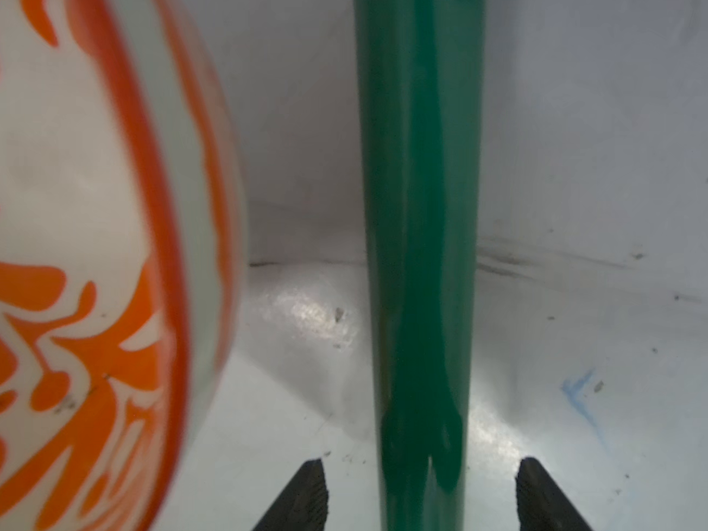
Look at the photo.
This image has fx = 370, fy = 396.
Sideways and up-down adjustment to point the claw at the small hoe at <417, 223> (m)? No need to be exact. Use signs: + is right and down.
Answer: [+0.00, -0.06]
Sideways and up-down adjustment to point the claw at the patterned plate at <36, 234> (m)? No need to be exact. Use signs: + is right and down.
Answer: [-0.09, -0.05]
Estimate the distance from the camera to the small hoe at <417, 223>. Use m. No need to be exact.
Answer: 0.08
